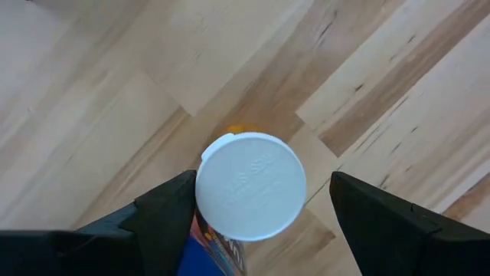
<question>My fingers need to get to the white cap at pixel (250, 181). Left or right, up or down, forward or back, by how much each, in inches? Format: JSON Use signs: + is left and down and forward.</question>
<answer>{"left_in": 0.3, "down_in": -0.3, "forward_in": -0.6}</answer>
